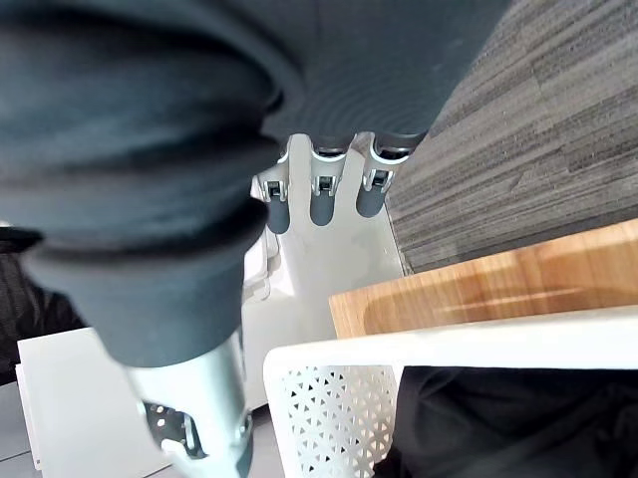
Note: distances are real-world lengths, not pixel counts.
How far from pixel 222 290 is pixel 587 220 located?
766 mm

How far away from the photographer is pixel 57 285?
4.8cm

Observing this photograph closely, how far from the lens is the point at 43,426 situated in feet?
1.049

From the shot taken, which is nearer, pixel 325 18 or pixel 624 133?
pixel 325 18

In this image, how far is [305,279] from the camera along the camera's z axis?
555mm

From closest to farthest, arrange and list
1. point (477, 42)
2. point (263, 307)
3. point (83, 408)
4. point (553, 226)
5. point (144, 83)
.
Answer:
point (144, 83)
point (477, 42)
point (83, 408)
point (263, 307)
point (553, 226)

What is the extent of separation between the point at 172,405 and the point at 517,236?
0.781m

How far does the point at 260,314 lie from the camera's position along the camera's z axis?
19.20 inches

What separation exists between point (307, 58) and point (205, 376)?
6.6 cm

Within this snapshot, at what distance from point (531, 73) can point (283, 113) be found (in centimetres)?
78.1

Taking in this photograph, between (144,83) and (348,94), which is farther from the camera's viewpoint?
(348,94)

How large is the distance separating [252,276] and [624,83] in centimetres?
75.5

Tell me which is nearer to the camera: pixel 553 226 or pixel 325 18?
pixel 325 18

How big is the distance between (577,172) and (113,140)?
0.778 m

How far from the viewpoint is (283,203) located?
0.511 ft

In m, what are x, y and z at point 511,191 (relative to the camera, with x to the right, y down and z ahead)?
(0.443, -0.134, 0.664)

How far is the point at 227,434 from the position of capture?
0.068m

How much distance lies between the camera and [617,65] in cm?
51.4

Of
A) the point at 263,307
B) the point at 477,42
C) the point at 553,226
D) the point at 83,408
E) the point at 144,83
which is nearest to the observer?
the point at 144,83

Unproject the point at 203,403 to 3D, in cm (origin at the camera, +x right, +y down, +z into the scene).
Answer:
(-2.3, 3.2, 6.4)

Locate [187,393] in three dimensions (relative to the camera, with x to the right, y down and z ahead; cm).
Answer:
(-2.5, 2.9, 6.1)

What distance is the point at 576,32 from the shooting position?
545 mm

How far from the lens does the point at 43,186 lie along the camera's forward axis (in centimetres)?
4.5
